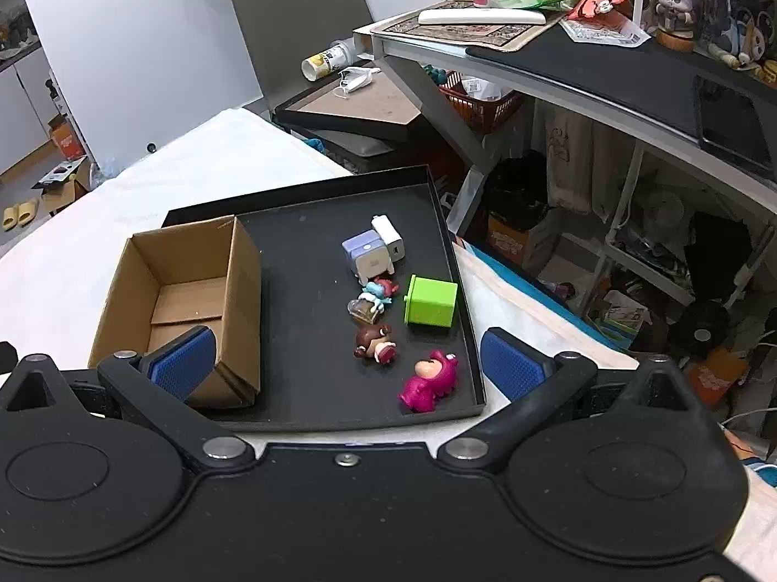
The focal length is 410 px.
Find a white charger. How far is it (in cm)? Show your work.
Pixel: (388, 236)
Edge pixels: (377, 216), (402, 259)
Apparent span = √((402 - 377)² + (259 - 216)²) = 50 px
True span ≈ 6.2 cm
Distance from the camera = focal length · true span / apparent span = 410 · 6.2 / 50 = 50.8 cm
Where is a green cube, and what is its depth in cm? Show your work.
Pixel: (431, 301)
Edge pixels: (403, 298), (455, 306)
Apparent span = √((455 - 403)² + (306 - 298)²) = 53 px
True span ≈ 5.4 cm
Distance from the camera = focal length · true span / apparent span = 410 · 5.4 / 53 = 41.8 cm
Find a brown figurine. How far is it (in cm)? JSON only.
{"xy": [374, 342], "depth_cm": 41.2}
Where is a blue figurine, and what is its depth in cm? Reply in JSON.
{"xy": [373, 296], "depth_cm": 45.8}
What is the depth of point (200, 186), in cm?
73.7
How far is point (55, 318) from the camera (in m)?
0.55
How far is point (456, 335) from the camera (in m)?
0.43
